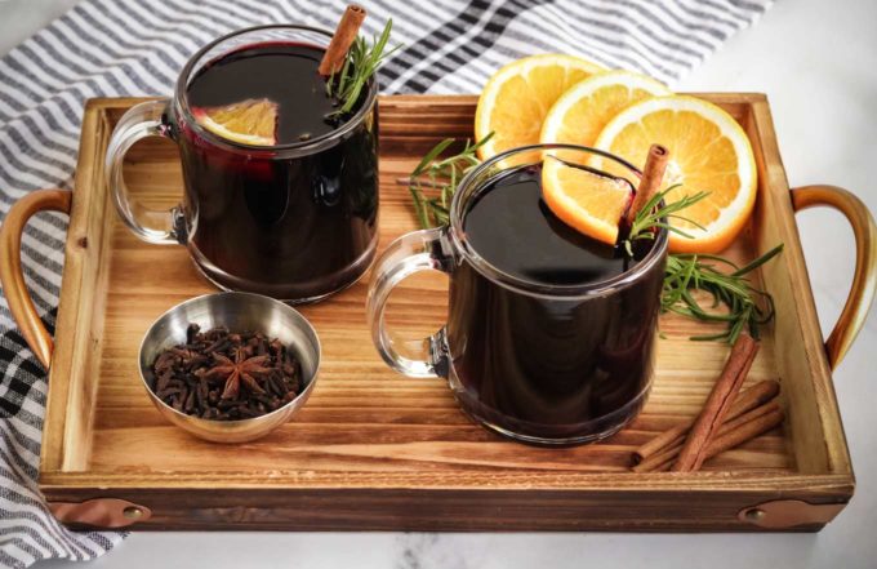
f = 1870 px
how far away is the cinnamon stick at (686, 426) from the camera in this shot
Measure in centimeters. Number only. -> 74.2
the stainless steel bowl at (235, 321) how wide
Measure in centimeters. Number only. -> 7.3
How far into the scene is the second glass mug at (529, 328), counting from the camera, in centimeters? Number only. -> 68.4
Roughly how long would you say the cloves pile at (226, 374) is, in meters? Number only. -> 0.058
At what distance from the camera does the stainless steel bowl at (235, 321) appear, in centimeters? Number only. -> 76.5
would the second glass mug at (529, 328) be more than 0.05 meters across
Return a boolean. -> True
